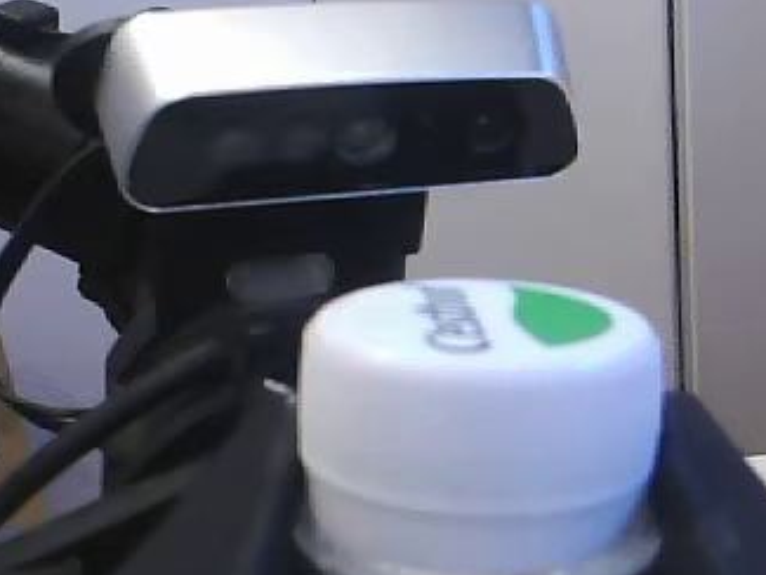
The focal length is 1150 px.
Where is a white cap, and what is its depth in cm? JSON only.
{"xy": [479, 415], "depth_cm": 8.7}
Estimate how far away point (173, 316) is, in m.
0.23
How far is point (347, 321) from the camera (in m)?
0.10
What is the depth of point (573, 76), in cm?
127.0
